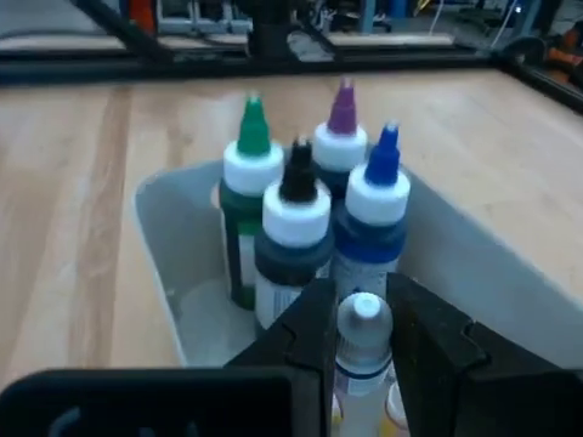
the white cap near <363, 312> z-depth = 8.7cm
the spot at <207, 238> camera distance = 22.5cm
far object the spot at <179, 199> vs the spot at <332, 81> = the spot at <332, 81>
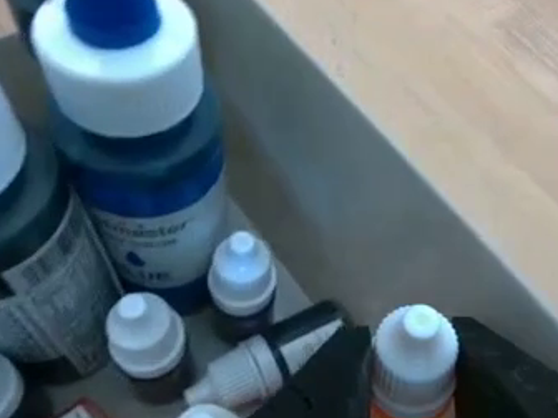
the spot at <110, 234> z-depth = 14.3cm
the cap near <416, 360> camera distance = 8.6cm
far object the spot at <153, 138> vs the spot at <542, 388> = the spot at <153, 138>
